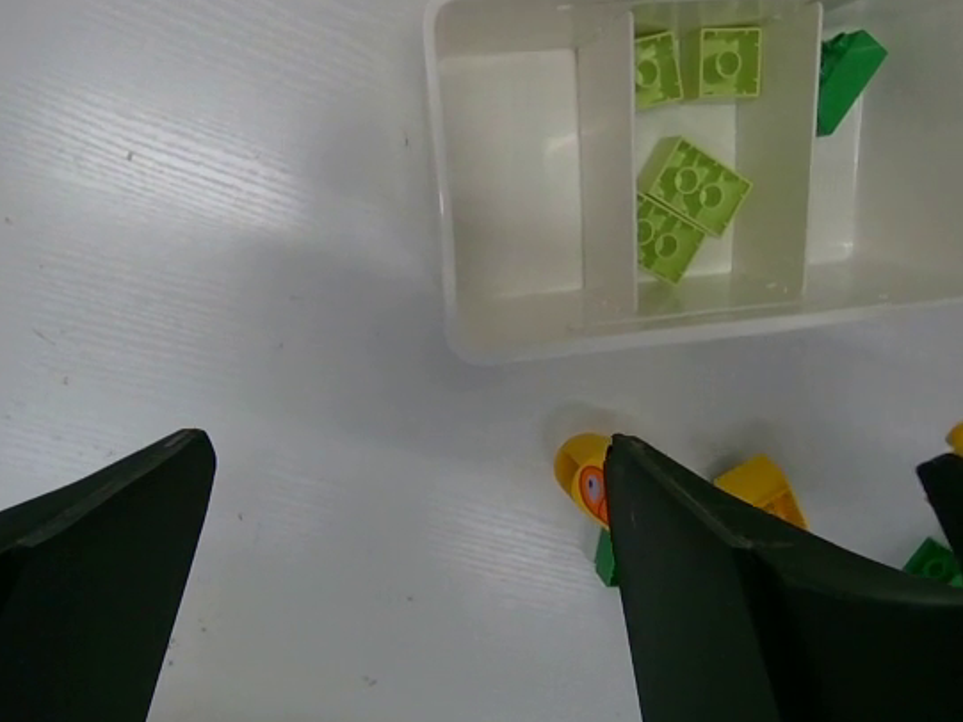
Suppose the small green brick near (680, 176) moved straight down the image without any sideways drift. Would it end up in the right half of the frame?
Yes
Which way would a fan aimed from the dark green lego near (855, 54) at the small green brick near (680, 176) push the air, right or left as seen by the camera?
Left
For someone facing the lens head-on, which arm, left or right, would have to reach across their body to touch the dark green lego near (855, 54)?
Right
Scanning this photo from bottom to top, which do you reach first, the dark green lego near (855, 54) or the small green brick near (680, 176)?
The small green brick
